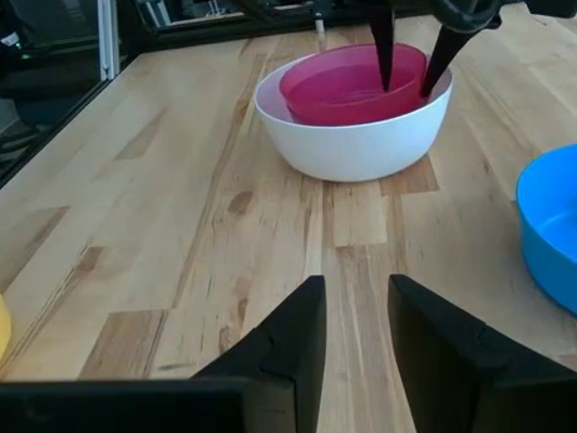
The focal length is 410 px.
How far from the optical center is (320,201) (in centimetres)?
31.7

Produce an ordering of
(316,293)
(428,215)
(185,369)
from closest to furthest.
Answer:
1. (316,293)
2. (185,369)
3. (428,215)

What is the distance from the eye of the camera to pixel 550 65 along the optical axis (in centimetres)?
43.4

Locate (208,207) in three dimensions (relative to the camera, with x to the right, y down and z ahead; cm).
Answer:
(-6.4, -0.7, 33.8)

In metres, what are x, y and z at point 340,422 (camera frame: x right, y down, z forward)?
(0.025, 0.096, 0.186)

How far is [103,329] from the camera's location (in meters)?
0.258

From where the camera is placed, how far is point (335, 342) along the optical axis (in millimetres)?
220

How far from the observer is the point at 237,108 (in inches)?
18.91

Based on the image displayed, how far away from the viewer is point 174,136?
1.481 feet

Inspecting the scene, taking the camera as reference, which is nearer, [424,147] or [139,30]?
[424,147]

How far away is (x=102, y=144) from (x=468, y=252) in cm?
39.8

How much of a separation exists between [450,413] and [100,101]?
0.616 m

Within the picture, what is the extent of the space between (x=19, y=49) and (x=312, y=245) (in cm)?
76.8

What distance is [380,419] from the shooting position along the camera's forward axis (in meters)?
0.184

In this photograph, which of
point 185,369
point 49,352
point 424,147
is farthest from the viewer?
point 424,147

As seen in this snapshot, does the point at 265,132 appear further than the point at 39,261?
Yes

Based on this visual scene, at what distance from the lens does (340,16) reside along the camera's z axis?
0.679 metres

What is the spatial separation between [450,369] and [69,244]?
0.334 meters

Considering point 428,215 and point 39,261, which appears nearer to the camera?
point 428,215

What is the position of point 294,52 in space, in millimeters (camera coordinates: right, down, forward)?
(10, -245, 610)

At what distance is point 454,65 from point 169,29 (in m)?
0.502

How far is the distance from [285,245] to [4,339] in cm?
18.0

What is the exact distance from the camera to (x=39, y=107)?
1.604 metres
